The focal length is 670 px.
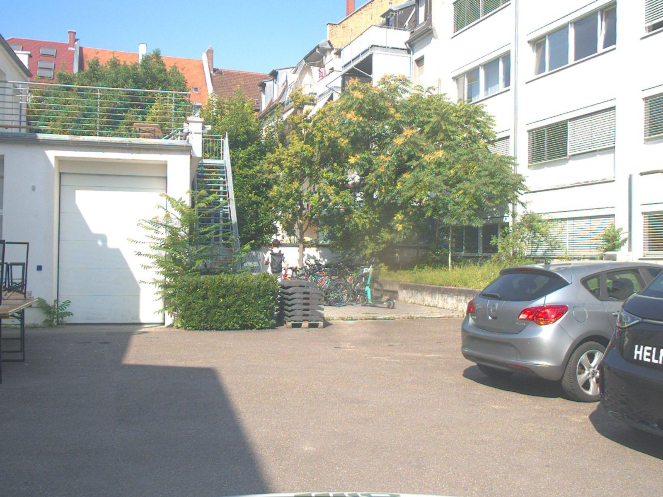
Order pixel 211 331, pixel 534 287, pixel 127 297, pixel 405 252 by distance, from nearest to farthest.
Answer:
1. pixel 534 287
2. pixel 211 331
3. pixel 127 297
4. pixel 405 252

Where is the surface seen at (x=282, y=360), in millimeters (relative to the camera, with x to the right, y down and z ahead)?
(-715, 1564, 9798)

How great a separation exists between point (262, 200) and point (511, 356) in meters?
20.3

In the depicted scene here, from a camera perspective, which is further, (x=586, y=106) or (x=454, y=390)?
(x=586, y=106)

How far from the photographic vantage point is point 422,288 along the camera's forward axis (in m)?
19.9

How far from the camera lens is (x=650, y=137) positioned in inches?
753

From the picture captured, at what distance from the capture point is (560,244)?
2159cm

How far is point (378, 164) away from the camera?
22.7 metres

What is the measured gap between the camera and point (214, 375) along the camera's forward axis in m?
8.33

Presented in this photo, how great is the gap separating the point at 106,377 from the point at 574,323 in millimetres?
5422

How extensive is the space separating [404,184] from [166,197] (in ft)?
30.5

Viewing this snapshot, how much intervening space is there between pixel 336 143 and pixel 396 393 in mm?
15875

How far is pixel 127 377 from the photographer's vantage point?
7934mm

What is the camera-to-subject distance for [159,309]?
15.8 meters

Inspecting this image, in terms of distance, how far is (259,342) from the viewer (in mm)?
11829

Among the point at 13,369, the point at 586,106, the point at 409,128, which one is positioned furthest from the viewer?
the point at 409,128

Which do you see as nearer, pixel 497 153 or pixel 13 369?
pixel 13 369

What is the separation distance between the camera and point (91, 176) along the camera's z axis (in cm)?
1548

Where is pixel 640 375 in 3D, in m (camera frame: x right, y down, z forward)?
(2.45, 0.96, 5.40)

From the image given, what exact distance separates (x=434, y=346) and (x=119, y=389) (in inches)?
239

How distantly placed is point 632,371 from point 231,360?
5.66 meters

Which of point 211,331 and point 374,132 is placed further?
point 374,132

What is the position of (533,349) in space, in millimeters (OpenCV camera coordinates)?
(2183, 1044, 7316)
